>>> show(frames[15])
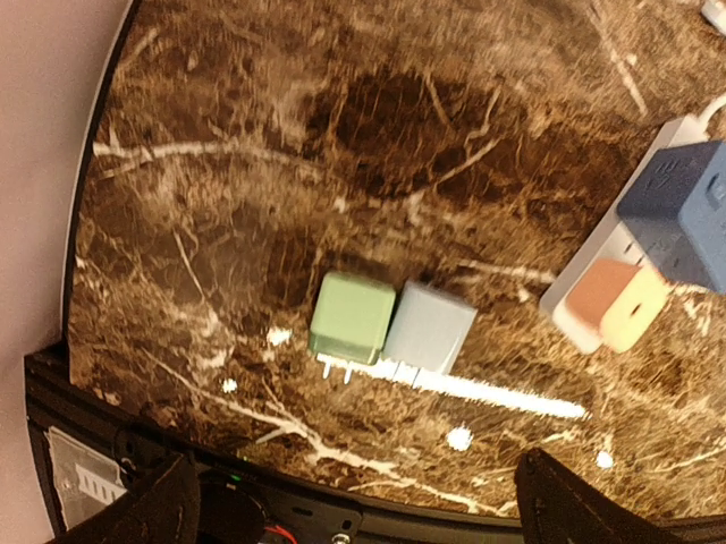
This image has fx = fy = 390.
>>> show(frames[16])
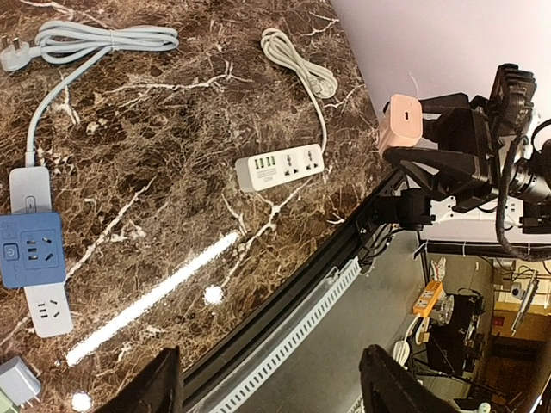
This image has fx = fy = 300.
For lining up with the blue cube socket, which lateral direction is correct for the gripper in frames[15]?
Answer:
right
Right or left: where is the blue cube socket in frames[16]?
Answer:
left
